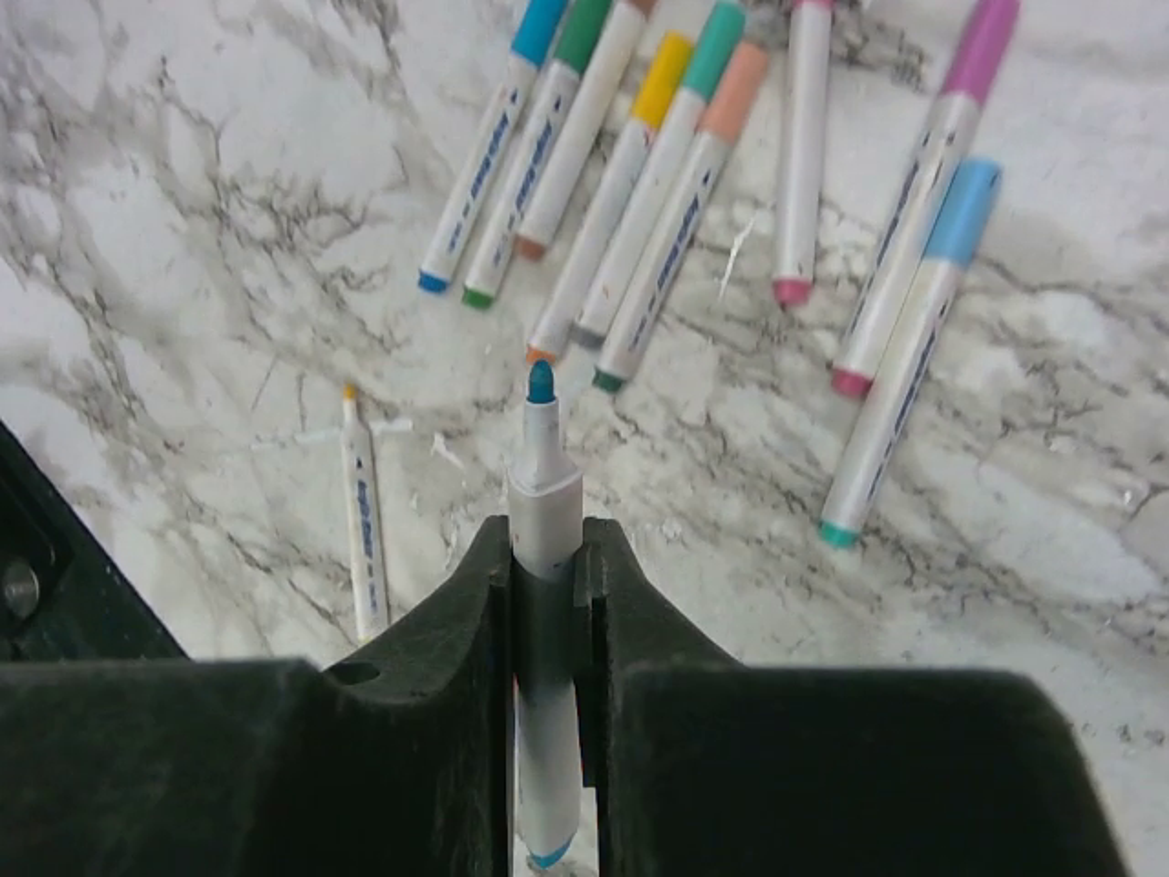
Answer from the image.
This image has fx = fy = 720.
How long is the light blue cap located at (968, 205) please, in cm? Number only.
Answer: 3.0
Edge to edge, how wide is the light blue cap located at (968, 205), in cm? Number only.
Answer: 1.4
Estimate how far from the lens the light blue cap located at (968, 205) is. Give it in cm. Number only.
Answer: 20.8
